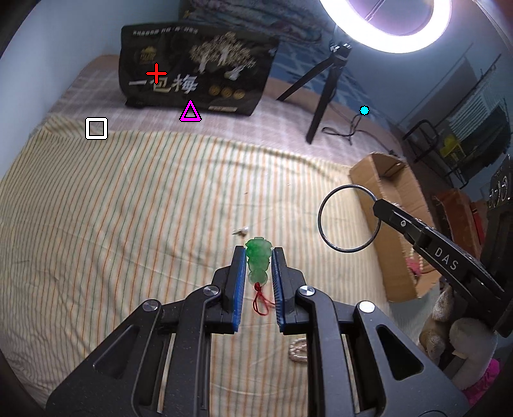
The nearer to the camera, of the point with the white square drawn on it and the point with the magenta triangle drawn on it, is the point with the white square drawn on it.
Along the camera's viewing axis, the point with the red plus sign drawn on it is twenty-two centimetres out.
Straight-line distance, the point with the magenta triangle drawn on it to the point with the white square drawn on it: sixteen centimetres.
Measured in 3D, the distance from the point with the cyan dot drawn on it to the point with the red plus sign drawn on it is sixty-nine centimetres.
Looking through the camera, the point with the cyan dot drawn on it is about sixty-one centimetres away.
